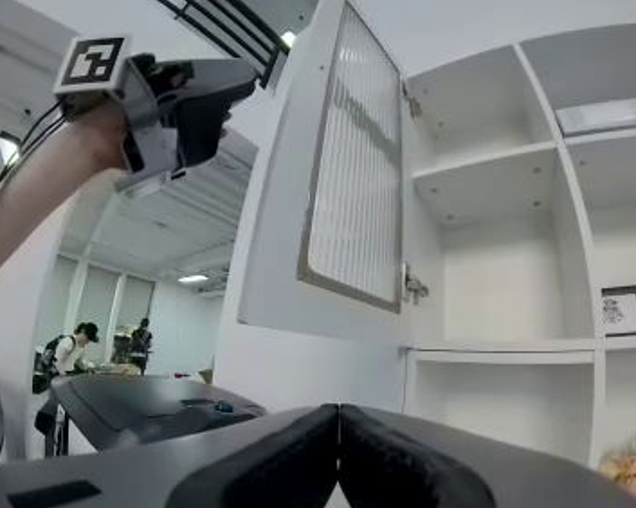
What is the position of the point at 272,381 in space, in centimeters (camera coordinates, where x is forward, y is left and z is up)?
(89.2, 16.4, -44.1)

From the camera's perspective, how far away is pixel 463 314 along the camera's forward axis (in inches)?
22.09

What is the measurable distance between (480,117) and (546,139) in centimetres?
32.0

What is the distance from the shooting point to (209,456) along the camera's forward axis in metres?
0.062

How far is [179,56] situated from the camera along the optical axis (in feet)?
4.091

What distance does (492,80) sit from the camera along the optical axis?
53.7 cm

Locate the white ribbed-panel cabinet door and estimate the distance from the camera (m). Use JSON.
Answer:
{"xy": [341, 159], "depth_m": 0.326}

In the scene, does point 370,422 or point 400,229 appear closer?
point 370,422

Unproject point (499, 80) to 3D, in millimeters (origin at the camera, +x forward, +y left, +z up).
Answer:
(529, -439, 444)

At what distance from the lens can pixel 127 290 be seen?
549.5 cm

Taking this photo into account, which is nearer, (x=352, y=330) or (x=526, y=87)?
(x=352, y=330)

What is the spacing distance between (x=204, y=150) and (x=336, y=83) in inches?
7.70

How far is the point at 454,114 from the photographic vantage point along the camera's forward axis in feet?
2.184

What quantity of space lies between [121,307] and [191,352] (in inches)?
73.65

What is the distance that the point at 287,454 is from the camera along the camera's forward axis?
70 mm

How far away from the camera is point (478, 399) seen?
0.482 meters

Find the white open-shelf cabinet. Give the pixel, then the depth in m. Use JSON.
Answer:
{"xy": [579, 240], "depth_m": 0.289}

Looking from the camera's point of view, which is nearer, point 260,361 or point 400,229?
point 400,229

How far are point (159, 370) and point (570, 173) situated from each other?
6.955 metres
